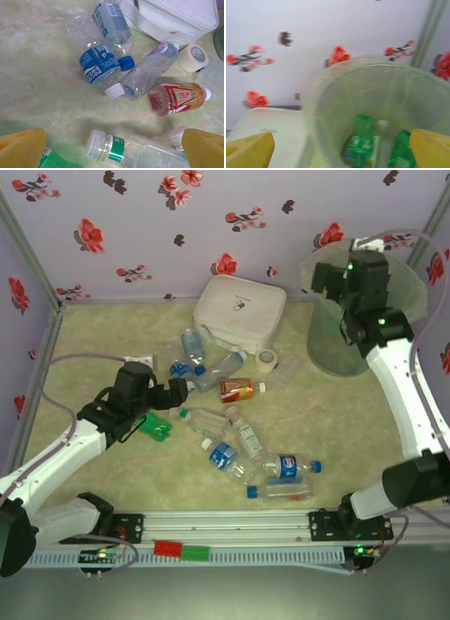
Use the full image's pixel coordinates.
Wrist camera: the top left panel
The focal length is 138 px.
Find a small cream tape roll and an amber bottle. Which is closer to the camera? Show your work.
Small cream tape roll: pixel (193, 57), depth ≈ 33.2 cm
Amber bottle: pixel (176, 98), depth ≈ 24.3 cm
Compare the depths: 24.3 < 33.2
Closer: amber bottle
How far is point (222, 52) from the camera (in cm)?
41.6
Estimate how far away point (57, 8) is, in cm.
30.4
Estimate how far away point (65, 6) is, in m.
0.314
